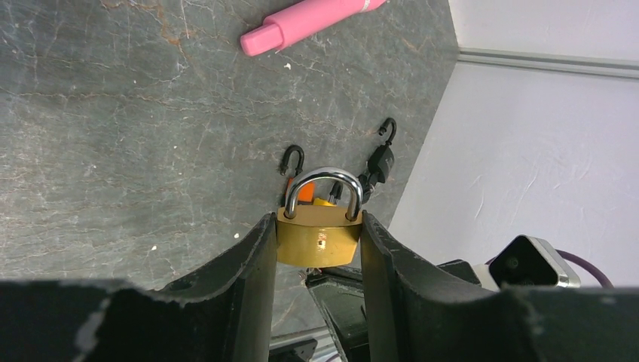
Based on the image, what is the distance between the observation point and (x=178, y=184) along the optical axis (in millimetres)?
303

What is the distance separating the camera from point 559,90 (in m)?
0.721

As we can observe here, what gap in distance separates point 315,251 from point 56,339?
4.69 inches

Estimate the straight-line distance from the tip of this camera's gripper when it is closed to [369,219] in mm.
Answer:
25

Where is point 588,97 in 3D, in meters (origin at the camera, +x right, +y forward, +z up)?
(0.564, 0.691, 0.181)

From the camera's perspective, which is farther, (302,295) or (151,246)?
(302,295)

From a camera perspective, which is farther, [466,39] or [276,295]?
[466,39]

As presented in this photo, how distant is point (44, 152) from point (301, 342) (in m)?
0.503

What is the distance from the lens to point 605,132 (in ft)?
2.175

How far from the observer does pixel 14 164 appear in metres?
0.206

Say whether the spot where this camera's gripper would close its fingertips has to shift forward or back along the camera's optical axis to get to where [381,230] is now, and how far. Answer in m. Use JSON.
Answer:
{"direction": "back", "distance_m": 0.026}

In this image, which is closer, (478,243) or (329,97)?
(329,97)

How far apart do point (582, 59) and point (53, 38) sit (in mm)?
888

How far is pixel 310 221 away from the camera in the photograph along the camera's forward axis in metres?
0.146

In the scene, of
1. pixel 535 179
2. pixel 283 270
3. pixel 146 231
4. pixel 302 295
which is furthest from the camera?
pixel 535 179

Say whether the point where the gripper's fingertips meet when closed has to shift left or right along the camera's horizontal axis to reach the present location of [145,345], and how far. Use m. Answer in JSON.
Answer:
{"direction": "left", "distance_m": 0.020}

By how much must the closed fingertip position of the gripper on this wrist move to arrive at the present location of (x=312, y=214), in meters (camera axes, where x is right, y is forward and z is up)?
(-0.004, 0.004, 0.003)

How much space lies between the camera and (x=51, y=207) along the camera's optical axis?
22.8 cm

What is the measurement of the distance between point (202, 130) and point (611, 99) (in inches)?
31.81

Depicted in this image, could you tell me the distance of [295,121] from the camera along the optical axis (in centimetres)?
40.4

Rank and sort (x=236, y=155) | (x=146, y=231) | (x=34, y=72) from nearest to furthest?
(x=34, y=72)
(x=146, y=231)
(x=236, y=155)

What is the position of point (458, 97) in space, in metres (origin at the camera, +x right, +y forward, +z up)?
(0.339, 0.826, 0.215)

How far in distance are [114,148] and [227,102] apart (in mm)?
109

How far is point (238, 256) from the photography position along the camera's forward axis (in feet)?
0.312

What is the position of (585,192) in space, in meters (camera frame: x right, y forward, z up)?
(0.529, 0.655, -0.021)

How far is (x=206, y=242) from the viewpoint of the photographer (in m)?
0.350

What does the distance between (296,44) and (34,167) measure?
264 mm
